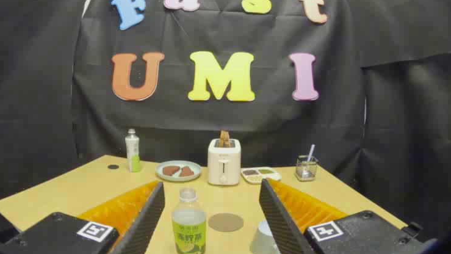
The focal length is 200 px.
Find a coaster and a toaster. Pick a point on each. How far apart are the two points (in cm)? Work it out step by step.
Coaster: pixel (226, 221), depth: about 43.3 cm
Toaster: pixel (224, 160), depth: about 69.3 cm
Gap across the image: about 12.3 cm
Depth gap = 69.3 - 43.3 = 26.0 cm
Distance = sqrt(gap across the image^2 + depth gap^2) = sqrt(12.3^2 + 26.0^2) = 28.8 cm
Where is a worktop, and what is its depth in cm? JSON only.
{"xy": [69, 191], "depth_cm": 47.2}
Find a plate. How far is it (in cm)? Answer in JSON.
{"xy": [178, 171], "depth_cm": 80.6}
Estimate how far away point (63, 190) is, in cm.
46.0
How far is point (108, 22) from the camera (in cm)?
105.2
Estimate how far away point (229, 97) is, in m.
1.004
